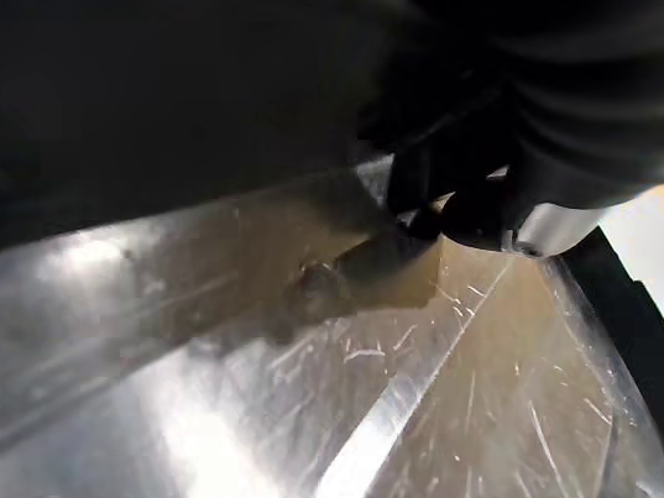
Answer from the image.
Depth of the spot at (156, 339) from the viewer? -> 6.1 cm
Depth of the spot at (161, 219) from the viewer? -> 6.9 cm
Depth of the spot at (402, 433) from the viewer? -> 8.4 cm
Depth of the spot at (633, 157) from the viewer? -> 5.2 cm
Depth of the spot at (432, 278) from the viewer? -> 11.2 cm
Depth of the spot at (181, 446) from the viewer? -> 5.7 cm
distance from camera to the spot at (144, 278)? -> 6.4 cm
